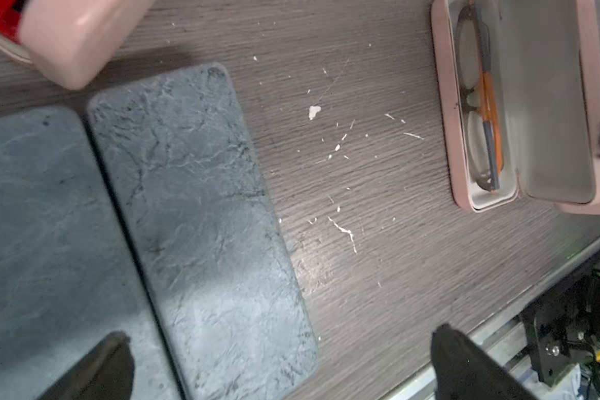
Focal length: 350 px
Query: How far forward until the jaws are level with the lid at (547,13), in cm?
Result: Roughly 20.5cm.
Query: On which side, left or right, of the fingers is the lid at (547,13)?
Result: Right.
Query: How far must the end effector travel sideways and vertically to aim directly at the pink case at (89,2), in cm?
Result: Left by 5.4cm / up by 8.1cm.
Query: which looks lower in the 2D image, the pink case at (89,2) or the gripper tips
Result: The gripper tips.
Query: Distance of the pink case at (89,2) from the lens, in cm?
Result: Roughly 10.0cm.
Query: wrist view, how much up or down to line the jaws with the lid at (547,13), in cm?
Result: Up by 6.3cm.
